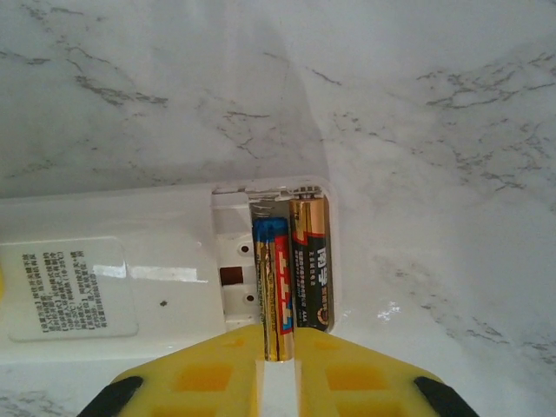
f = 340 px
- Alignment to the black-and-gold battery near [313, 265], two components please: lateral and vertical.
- right: 0.010 meters, then up: 0.015 meters
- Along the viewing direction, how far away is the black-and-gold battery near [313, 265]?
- approx. 0.101 meters
